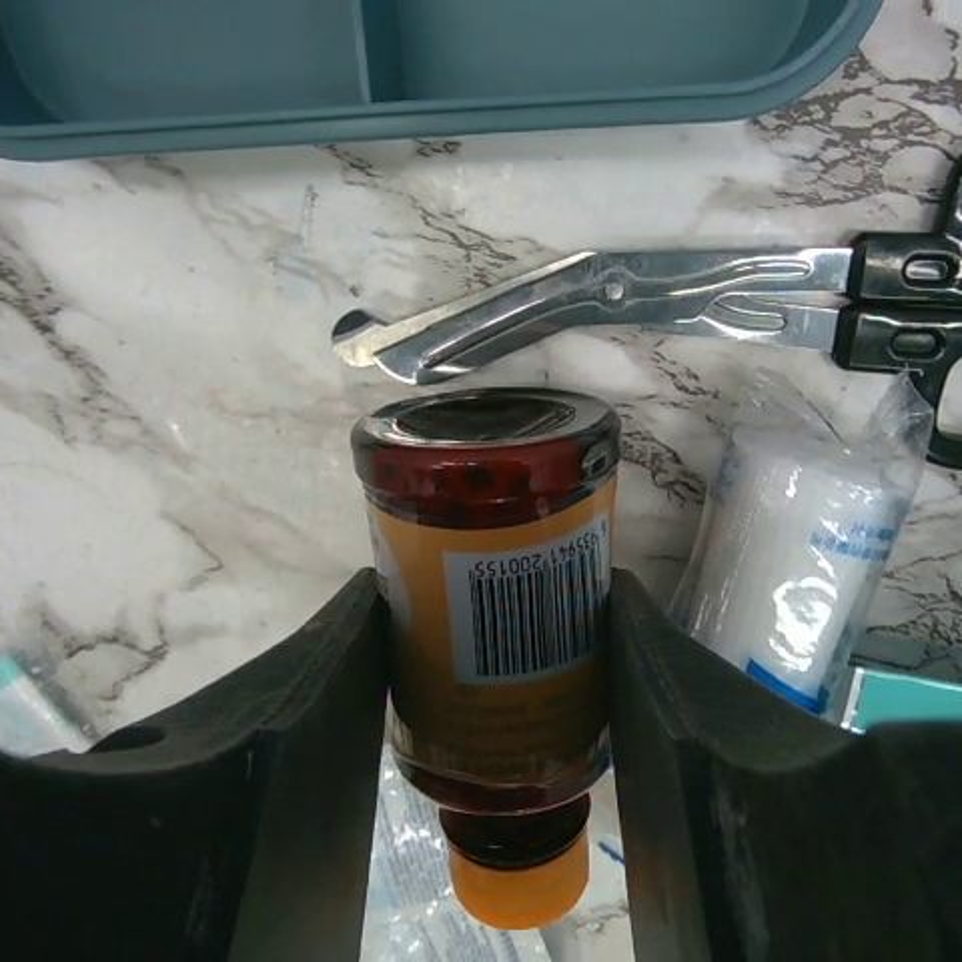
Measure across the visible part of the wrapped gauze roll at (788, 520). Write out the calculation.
Actual size ≈ 3.3 cm
Edges: (707, 492), (889, 555)
Size in pixels = √((889 - 707)² + (555 - 492)²) = 193 px
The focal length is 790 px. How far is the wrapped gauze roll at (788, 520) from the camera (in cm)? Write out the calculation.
Depth = focal length × actual size / size in pixels = 790 × 3.3 / 193 = 13.5 cm
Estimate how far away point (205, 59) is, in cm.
14.2
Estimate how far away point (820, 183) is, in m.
0.14
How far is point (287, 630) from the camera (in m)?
0.18
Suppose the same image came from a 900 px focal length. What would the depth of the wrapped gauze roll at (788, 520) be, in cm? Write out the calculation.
Depth = focal length × actual size / size in pixels = 900 × 3.3 / 193 = 15.4 cm
